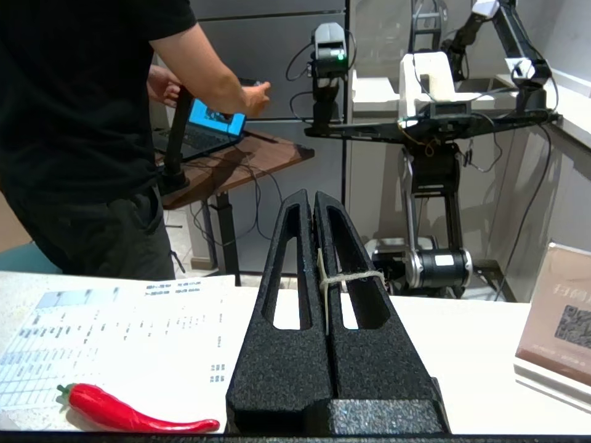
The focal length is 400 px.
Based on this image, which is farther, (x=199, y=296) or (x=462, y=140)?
(x=462, y=140)

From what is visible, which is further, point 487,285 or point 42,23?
point 487,285

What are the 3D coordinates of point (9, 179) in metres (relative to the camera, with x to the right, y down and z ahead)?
(-0.539, -0.078, 0.729)

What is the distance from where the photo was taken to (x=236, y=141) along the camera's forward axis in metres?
1.332

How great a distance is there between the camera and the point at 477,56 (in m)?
1.888

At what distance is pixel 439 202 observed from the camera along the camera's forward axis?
179.4 cm

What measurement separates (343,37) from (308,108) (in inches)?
20.50

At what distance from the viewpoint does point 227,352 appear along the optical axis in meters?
0.488

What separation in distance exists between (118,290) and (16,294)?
0.164m

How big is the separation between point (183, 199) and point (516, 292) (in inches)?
54.03

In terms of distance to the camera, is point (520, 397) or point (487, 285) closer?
point (520, 397)

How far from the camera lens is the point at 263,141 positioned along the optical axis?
1340 mm

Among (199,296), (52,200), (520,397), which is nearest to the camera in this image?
(520,397)

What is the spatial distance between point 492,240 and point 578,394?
1538mm

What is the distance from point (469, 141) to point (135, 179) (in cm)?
118.6

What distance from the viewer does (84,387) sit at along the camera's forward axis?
40.7cm

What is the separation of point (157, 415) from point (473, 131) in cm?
117.6

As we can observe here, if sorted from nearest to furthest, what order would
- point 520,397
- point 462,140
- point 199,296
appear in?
point 520,397, point 199,296, point 462,140

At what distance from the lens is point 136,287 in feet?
2.010

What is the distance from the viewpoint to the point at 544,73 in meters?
1.265

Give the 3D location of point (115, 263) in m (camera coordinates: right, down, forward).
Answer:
(-0.372, 0.088, 0.812)

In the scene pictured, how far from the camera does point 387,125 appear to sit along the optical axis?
1300 mm

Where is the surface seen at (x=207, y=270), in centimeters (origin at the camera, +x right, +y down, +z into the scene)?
(-44.8, 25.2, 203.3)
